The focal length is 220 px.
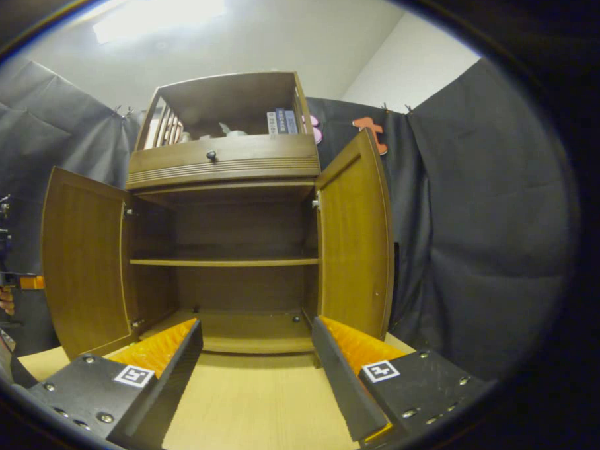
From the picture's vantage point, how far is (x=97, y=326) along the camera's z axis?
29.8cm

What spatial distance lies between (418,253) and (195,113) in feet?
4.738

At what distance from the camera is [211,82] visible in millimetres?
667

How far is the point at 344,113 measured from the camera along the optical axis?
44.76 inches

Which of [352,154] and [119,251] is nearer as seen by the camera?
[352,154]

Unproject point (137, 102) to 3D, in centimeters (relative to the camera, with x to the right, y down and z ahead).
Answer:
(-168.8, -164.8, 146.1)

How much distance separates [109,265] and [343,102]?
5.032ft

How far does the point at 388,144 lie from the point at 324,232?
3.260 feet

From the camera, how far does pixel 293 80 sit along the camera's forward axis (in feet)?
2.412

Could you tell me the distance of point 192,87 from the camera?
66.6 cm

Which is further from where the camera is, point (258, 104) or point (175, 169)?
point (258, 104)

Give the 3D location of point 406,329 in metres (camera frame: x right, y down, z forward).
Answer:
(0.699, 0.693, 1.039)

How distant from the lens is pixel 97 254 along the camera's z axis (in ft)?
1.164

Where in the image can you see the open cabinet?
[226,255]

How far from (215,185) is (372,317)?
1.683 feet

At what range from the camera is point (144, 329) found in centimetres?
48.5

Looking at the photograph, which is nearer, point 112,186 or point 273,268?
point 112,186

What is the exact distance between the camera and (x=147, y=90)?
141.2 cm
